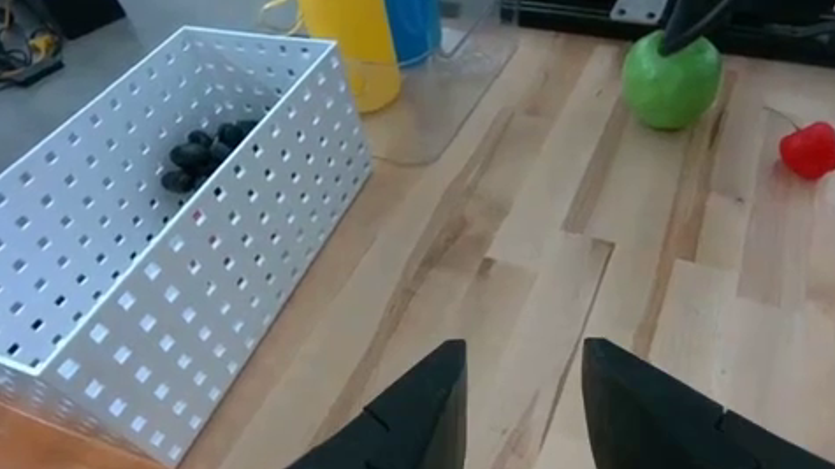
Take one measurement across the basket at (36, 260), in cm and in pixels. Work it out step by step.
Actual size ≈ 18.1 cm
Edge pixels: (40, 144), (281, 303)
Size in pixels = √((281 − 40)² + (303 − 144)²) = 289 px
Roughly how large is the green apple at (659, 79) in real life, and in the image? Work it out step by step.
Actual size ≈ 7.8 cm
Edge pixels: (622, 74), (717, 89)
Size in pixels = √((717 − 622)² + (89 − 74)²) = 96 px
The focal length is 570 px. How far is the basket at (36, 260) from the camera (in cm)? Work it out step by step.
Depth = focal length × actual size ÷ size in pixels = 570 × 18.1 ÷ 289 = 35.7 cm
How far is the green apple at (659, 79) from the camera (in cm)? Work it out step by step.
Depth = focal length × actual size ÷ size in pixels = 570 × 7.8 ÷ 96 = 46.3 cm
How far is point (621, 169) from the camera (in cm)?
47.5
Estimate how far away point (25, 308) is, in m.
0.370
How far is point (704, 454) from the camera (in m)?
0.063
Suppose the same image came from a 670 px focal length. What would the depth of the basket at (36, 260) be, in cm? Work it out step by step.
Depth = focal length × actual size ÷ size in pixels = 670 × 18.1 ÷ 289 = 42.0 cm
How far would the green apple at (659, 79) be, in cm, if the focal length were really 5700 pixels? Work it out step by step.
Depth = focal length × actual size ÷ size in pixels = 5700 × 7.8 ÷ 96 = 463.1 cm
